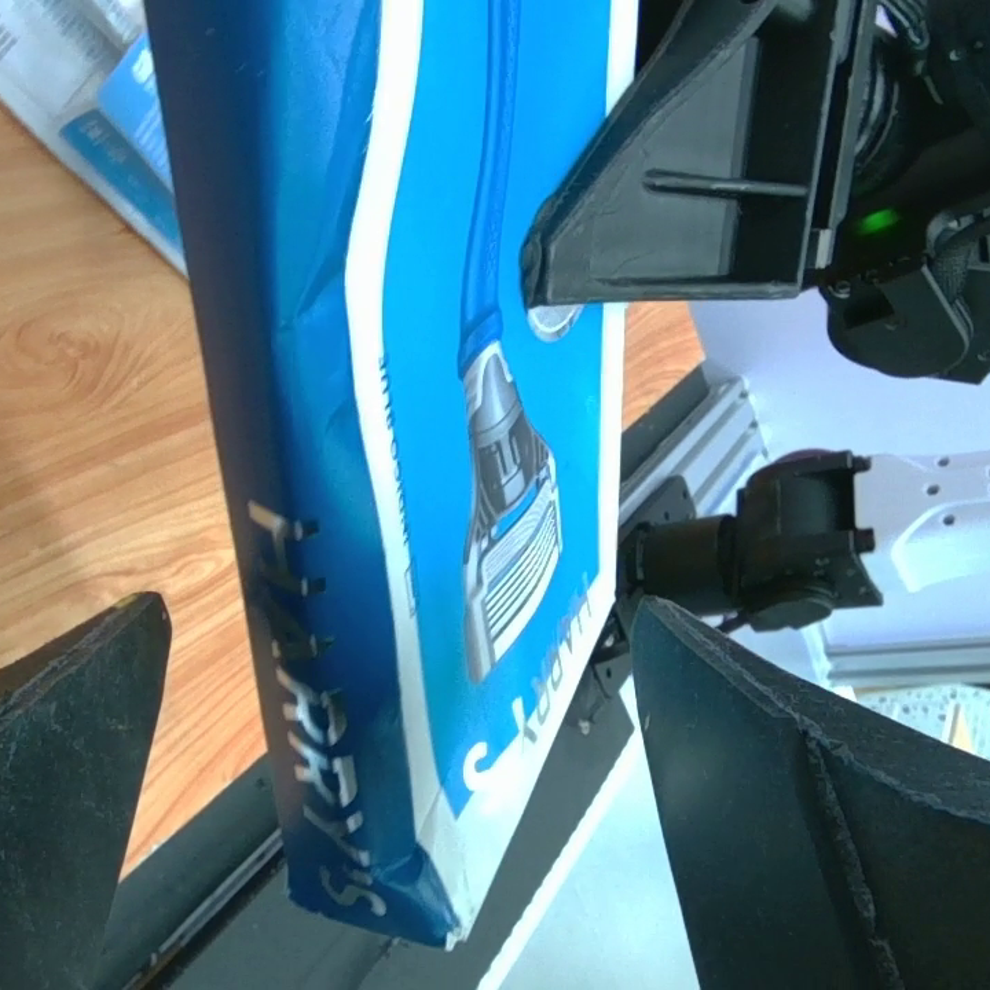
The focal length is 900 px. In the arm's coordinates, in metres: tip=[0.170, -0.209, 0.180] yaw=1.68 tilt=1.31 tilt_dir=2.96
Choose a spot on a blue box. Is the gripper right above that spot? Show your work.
Blue box: at (382, 125)
Going straight down, the gripper lands at: (400, 617)
Error right in the image ≈ -0.046 m
Error up in the image ≈ 0.046 m
Image right, in the arm's axes = (cos(yaw), sin(yaw)) = (cos(1.68), sin(1.68)) = (-0.109, 0.994)
Image up, in the arm's axes = (-sin(yaw), cos(yaw)) = (-0.994, -0.109)
Move = error right · image right + error up · image up = -0.046 · (-0.109, 0.994) + 0.046 · (-0.994, -0.109) = (-0.041, -0.051) m
Goal = tip + move = (0.170, -0.209) + (-0.041, -0.051) = (0.129, -0.260) m
Length of the move = √((-0.041)² + (-0.051)²) = 0.065 m
Lined up (within 0.02 m)? 0.065 ≥ 0.02, so no
